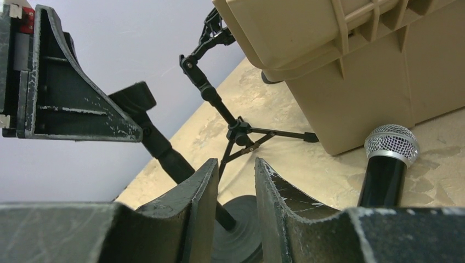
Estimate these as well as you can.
Q: Suppose a straight sweep across the picture passes the microphone @ (391, 144) and then the small tripod @ (217, 35). Does it end on the left or right side?
A: left
Q: Seen from the camera, would moving leftward make the gripper's sideways miss of the microphone @ (391, 144) worse?
A: yes
